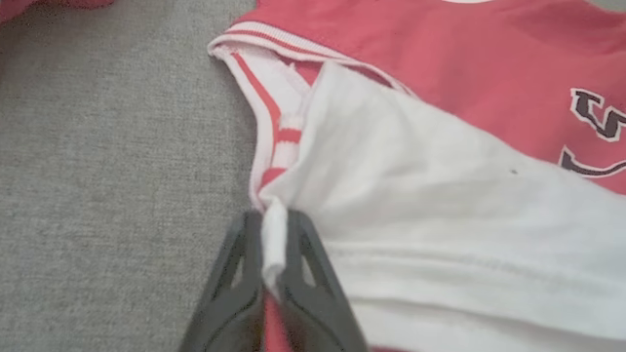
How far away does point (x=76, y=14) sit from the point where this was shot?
Maybe 0.188m.
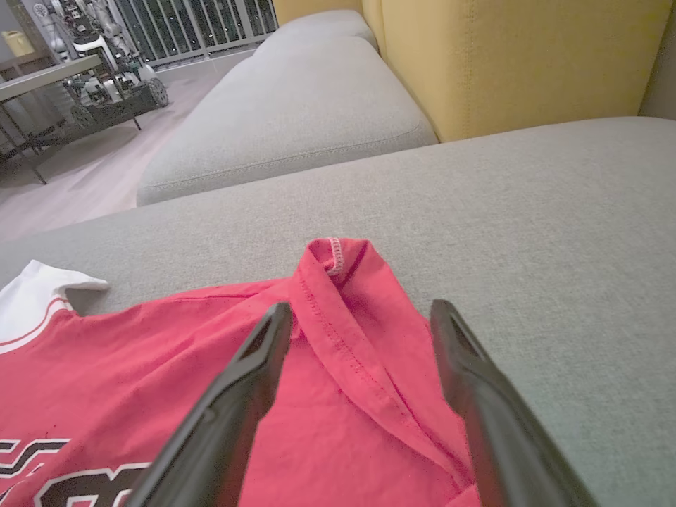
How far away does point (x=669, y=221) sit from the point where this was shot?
Maybe 0.237m.
